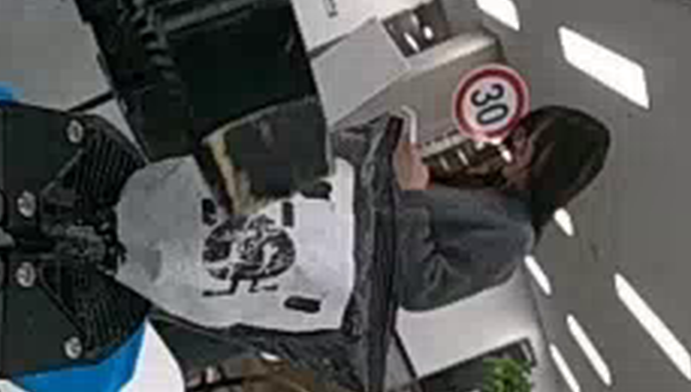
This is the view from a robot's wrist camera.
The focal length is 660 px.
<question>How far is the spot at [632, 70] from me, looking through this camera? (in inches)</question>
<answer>about 160.9 in</answer>
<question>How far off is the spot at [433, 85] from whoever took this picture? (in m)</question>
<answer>about 6.767 m</answer>
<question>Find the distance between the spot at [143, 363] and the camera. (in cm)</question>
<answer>about 72.1 cm</answer>
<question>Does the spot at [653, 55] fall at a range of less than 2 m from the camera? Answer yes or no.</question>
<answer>no</answer>
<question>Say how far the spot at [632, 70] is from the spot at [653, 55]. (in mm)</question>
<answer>about 345 mm</answer>
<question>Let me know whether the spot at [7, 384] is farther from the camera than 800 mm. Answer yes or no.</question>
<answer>no</answer>
